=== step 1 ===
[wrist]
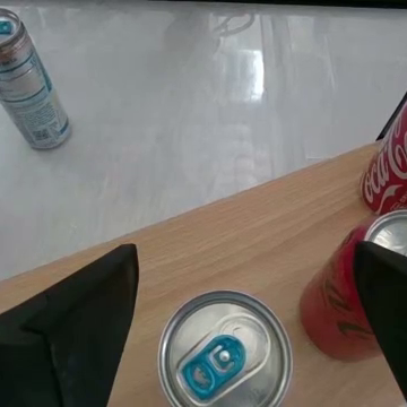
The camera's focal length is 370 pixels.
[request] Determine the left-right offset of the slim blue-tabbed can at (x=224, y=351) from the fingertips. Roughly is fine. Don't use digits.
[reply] five millimetres left
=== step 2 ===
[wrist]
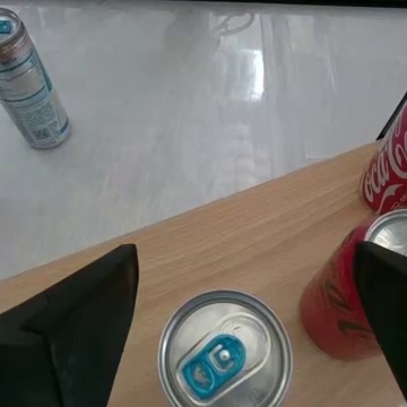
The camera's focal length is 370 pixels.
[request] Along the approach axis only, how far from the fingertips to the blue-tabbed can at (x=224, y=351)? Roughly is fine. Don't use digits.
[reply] seventeen millimetres
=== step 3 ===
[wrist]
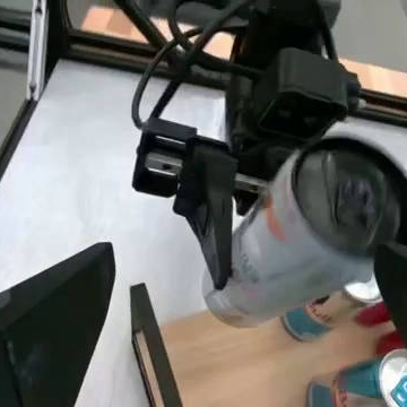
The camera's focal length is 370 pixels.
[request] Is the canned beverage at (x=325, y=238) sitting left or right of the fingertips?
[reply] right
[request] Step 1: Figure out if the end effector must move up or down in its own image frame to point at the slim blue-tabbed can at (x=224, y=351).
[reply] down
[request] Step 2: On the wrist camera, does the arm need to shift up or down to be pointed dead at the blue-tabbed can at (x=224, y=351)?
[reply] down
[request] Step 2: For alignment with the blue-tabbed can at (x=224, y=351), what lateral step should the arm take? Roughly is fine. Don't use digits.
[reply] five millimetres left
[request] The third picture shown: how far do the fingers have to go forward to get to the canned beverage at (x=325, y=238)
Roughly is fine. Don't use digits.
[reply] twenty-eight millimetres
